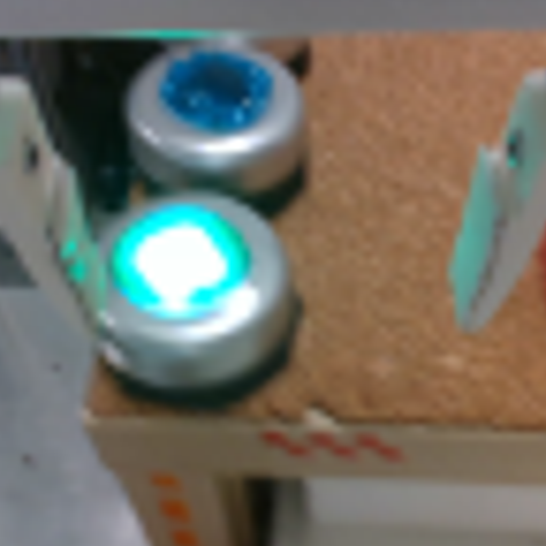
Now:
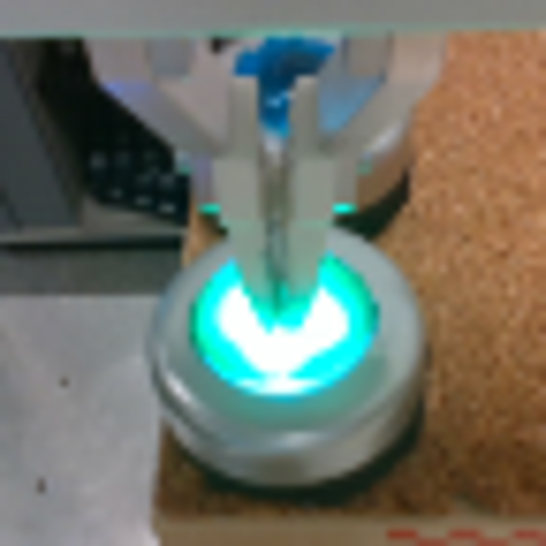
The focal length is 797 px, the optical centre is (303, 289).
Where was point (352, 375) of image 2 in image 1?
[227, 303]
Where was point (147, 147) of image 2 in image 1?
hidden
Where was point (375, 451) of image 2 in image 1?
[246, 364]
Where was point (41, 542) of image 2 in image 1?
[25, 511]
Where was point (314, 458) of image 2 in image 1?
[196, 365]
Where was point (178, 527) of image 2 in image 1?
[102, 424]
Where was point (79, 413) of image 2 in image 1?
[66, 398]
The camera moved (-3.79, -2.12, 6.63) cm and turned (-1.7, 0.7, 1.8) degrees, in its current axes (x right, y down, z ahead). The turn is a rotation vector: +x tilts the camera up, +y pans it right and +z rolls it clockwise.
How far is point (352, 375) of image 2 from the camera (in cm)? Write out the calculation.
Same point in image 1: (227, 303)
Lens distortion: small
Without the rotation = (227, 303) rotated by (1.7, -0.7, -1.8) degrees = (217, 282)
Shift in x = 217 − 352 = -135 px
Pixels from centre = 217 − 303 = -86 px
Depth = (focal length × move right − pixels from centre × move ahead) ÷ shift = (797 × (-3.79) − (-86) × 6.63) ÷ (-135) = (-3020.63 − (-570.18)) ÷ (-135) = -2450.45 ÷ (-135) = 18.2 cm
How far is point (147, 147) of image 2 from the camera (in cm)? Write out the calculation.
Same point in image 1: hidden, so can't triangulate
Depth by eye ≈ 181.5 cm
